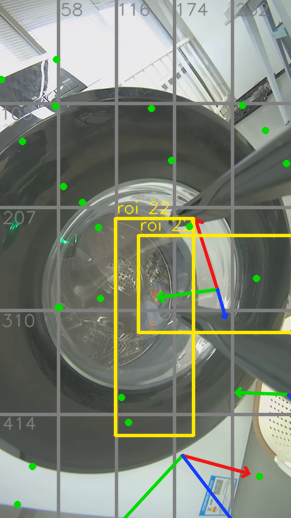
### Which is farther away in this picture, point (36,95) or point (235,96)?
point (235,96)

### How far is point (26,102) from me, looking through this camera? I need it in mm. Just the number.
266

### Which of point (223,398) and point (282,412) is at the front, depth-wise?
point (223,398)

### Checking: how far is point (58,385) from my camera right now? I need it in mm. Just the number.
224

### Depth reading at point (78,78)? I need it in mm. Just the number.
321

